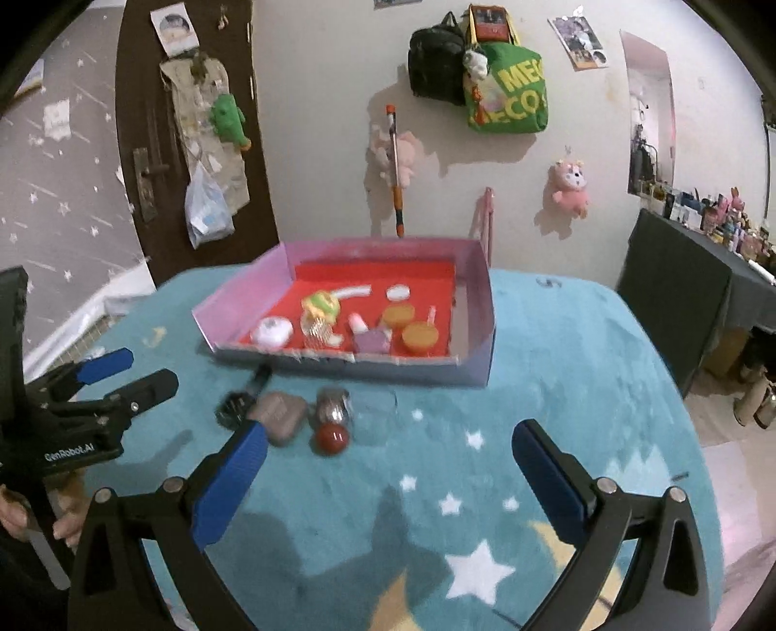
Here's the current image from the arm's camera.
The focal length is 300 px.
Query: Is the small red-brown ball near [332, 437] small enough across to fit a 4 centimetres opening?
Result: yes
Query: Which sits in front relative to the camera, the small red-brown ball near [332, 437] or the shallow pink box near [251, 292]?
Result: the small red-brown ball
